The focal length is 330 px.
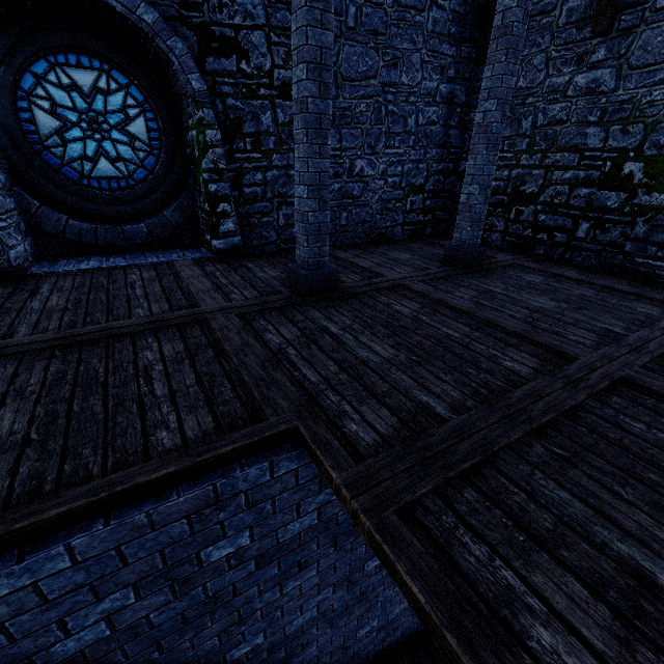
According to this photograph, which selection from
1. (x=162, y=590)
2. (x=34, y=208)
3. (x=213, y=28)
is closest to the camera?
(x=162, y=590)

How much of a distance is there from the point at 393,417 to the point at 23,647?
8.30 ft

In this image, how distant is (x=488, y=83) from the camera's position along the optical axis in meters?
5.18

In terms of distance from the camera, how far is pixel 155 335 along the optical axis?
3.59 m

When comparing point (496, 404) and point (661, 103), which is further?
point (661, 103)

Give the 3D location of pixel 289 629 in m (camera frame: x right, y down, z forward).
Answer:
(-0.42, 2.98, 3.32)

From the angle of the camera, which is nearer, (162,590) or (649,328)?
(162,590)

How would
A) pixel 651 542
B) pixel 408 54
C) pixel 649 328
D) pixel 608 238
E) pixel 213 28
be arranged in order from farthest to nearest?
1. pixel 408 54
2. pixel 608 238
3. pixel 213 28
4. pixel 649 328
5. pixel 651 542

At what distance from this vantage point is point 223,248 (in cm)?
639

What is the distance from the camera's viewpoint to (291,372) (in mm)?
3014

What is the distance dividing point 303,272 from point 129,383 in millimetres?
2518

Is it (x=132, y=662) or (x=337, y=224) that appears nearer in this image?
(x=132, y=662)

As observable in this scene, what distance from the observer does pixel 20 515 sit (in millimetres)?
1700

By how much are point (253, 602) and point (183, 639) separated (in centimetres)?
55

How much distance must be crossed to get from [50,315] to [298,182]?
3392 millimetres

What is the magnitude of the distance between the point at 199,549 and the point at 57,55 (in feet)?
24.4

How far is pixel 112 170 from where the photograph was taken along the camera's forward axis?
6.15 meters

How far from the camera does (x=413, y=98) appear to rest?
7.42 meters

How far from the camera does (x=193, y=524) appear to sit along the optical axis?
2127 millimetres

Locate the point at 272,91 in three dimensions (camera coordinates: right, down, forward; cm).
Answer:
(-107, -432, 597)

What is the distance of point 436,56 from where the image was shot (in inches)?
288

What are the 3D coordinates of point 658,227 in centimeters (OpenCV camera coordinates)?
(561, -179, 571)

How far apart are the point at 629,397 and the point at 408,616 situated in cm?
464
